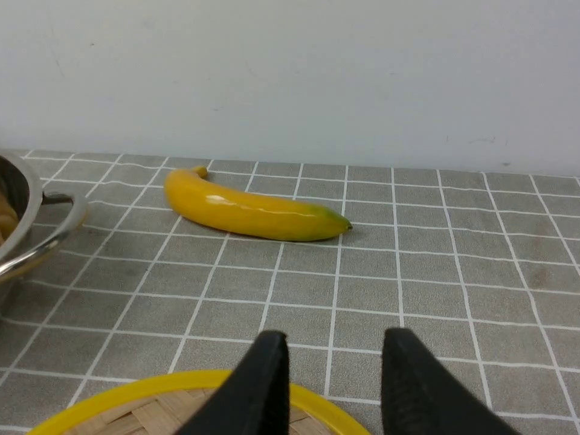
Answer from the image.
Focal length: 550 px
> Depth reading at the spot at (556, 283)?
Approx. 40.1cm.
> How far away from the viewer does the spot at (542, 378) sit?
Approx. 32.2cm.
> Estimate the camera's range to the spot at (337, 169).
Approx. 57.0cm.
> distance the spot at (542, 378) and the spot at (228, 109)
Approx. 38.1cm.
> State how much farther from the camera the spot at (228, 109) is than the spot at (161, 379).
Approx. 25.0cm.
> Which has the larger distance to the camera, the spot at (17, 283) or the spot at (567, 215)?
The spot at (567, 215).
